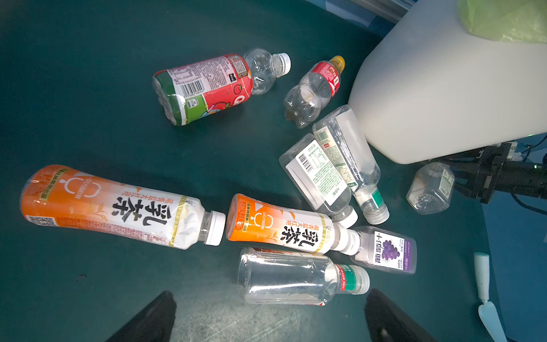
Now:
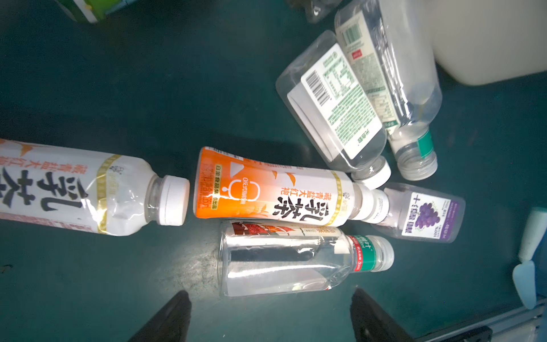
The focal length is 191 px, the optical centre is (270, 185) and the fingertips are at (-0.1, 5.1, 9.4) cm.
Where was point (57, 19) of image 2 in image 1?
[158, 121]
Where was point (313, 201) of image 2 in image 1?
[307, 230]
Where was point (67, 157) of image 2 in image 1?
[161, 194]
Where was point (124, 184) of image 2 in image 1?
[193, 211]
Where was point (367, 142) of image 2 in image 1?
[339, 195]
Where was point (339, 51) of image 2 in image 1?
[316, 143]
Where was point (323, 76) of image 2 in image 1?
[308, 156]
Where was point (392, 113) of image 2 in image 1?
[352, 178]
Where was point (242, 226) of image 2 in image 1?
[258, 248]
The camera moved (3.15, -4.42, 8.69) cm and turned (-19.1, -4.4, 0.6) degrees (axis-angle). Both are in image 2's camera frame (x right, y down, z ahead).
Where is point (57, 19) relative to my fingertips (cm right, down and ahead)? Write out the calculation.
Same point in image 1: (158, 121)
Lens distortion: small
Without the rotation = (158, 121) rotated by (19.1, 4.4, -0.6) degrees = (157, 45)
Shift in x = 157 - 57 = 100 px
Pixels from centre = 157 - 270 = -113 px
Depth = (focal length * move right - pixels from centre * move ahead) / shift = (191 * 3.15 - (-113) * 8.69) / 100 = (601.65 - (-981.97)) / 100 = 1583.62 / 100 = 15.8 cm
Right of the camera ~ -17.5 cm
Down from the camera ~ -12.8 cm
Offset = (right, down, depth) - fingertips = (-17.5, -12.8, 15.8) - (-0.1, 5.1, 9.4) = (-17.4, -17.9, 6.4) cm
Is that point where the fingertips would close? no
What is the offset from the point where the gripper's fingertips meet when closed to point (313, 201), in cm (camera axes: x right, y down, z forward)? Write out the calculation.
Same point in image 1: (307, 230)
Lens distortion: small, but non-square pixels can throw off triangulation
Depth by eye ~ 17.6 cm
Right of the camera = (x - centre x) * depth / focal length = (313 - 270) * 17.6 / 191 = 4.0 cm
Down from the camera = (y - centre y) * depth / focal length = (201 - 185) * 17.6 / 191 = 1.5 cm
Offset = (right, down, depth) - fingertips = (4.0, 1.5, 17.6) - (-0.1, 5.1, 9.4) = (4.1, -3.6, 8.2) cm
Is that point where the fingertips would close? no
